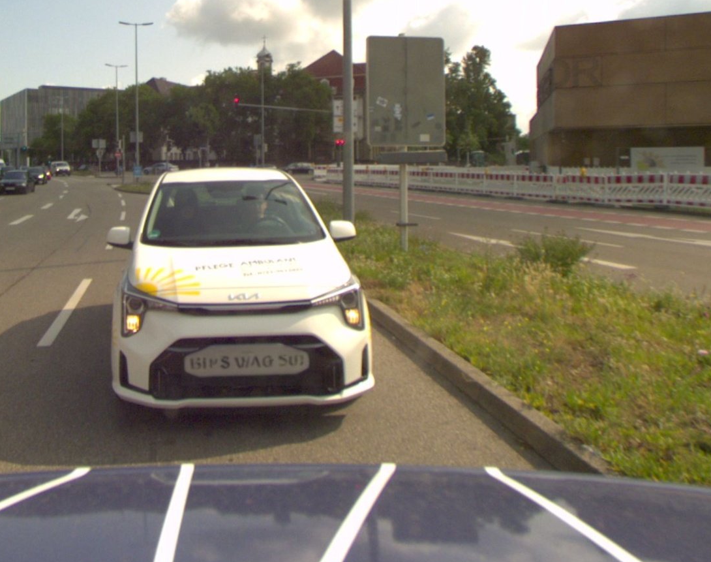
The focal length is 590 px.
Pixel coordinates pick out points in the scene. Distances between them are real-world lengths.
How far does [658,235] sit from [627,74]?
1684 cm

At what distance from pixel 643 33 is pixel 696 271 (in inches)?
865

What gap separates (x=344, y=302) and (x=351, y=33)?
8.35 m

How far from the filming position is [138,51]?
4008 centimetres

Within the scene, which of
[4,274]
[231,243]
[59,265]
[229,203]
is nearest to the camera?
[229,203]

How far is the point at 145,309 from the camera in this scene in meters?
3.33

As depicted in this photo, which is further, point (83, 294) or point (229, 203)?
point (83, 294)

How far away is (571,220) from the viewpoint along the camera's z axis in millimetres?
18382

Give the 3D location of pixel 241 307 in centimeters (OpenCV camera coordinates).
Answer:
(-68, 16, 343)

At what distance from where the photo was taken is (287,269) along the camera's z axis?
157 inches

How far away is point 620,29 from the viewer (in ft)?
94.1

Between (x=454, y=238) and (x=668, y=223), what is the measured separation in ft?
20.8

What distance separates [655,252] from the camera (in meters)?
12.5

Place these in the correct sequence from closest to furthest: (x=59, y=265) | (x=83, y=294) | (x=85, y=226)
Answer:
(x=83, y=294), (x=59, y=265), (x=85, y=226)

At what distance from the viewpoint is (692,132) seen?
32.8 metres

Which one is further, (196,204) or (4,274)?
(4,274)

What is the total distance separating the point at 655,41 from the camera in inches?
1127

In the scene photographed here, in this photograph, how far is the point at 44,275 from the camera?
27.4ft

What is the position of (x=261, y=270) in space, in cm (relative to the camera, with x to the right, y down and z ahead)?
(-64, -6, 390)

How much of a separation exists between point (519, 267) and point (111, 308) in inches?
247

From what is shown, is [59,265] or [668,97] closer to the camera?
[59,265]

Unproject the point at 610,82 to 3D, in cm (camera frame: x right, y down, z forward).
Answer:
(1063, -892, 2920)

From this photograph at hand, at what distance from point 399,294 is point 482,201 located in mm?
19630
